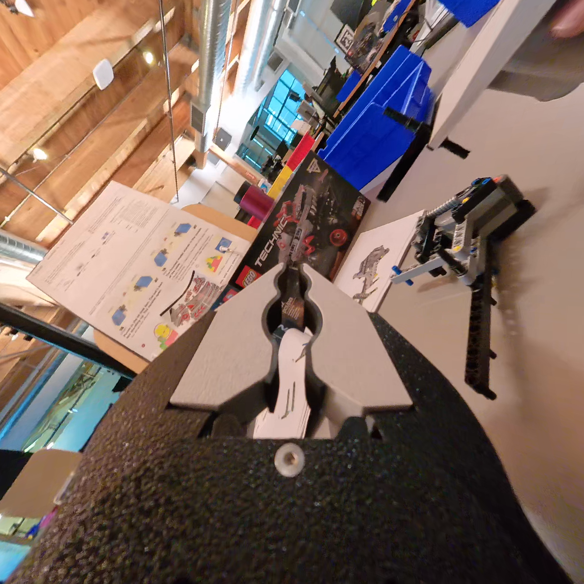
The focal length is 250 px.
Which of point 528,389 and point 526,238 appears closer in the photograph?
point 528,389

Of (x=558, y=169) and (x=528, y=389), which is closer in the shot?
(x=528, y=389)

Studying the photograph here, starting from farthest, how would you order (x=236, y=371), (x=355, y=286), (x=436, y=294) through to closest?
(x=355, y=286), (x=436, y=294), (x=236, y=371)

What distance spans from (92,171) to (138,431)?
5.017m

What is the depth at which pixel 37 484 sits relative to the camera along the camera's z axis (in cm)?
132.0

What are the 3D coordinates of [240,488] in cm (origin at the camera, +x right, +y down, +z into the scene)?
(-1.0, 3.7, 4.6)

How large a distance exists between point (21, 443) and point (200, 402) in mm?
7515

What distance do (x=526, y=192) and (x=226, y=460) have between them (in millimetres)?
265

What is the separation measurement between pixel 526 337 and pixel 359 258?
231 mm

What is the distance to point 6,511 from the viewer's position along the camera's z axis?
1.264 metres

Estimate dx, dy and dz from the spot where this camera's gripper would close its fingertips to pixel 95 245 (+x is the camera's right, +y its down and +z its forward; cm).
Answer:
(-41.6, -8.4, 36.7)

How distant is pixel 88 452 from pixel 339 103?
4.123m

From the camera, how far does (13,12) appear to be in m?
2.007

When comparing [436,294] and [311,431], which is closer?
[436,294]

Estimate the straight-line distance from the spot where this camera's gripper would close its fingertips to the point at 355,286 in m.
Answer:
0.194

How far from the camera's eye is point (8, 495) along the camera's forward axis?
126.5 cm

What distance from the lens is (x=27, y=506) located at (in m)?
1.304

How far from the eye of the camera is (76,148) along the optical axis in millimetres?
3461

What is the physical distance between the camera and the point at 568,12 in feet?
0.328

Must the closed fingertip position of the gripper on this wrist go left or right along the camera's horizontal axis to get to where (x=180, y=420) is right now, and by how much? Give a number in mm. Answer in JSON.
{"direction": "left", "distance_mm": 28}

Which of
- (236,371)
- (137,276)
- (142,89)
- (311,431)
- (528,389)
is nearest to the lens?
(236,371)

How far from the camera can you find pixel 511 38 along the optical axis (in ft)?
0.344

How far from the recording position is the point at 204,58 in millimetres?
3828

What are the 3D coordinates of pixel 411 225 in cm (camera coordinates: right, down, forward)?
(14.2, -7.9, 29.2)

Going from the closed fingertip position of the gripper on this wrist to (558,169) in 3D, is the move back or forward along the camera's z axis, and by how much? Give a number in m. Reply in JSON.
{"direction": "forward", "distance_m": 0.026}

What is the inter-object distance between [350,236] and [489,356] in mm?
319

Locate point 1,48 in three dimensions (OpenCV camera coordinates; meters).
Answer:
(-2.611, -2.185, 2.199)
